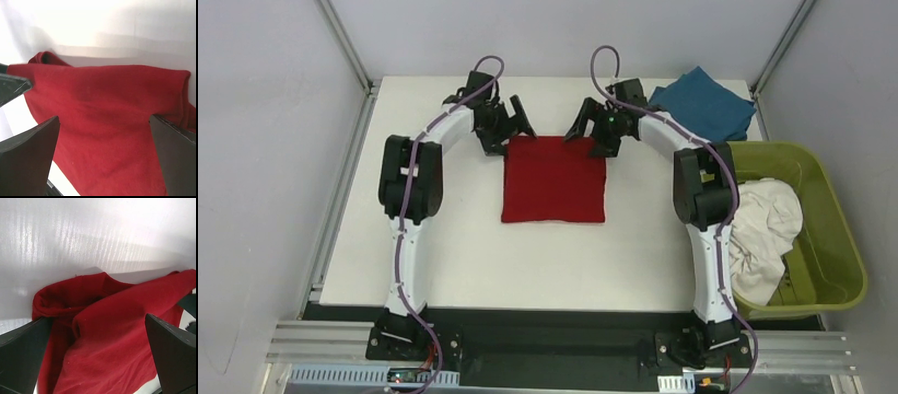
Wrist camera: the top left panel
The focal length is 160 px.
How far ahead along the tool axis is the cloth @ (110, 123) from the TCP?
Looks like 1cm.
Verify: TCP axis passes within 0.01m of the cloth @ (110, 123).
no
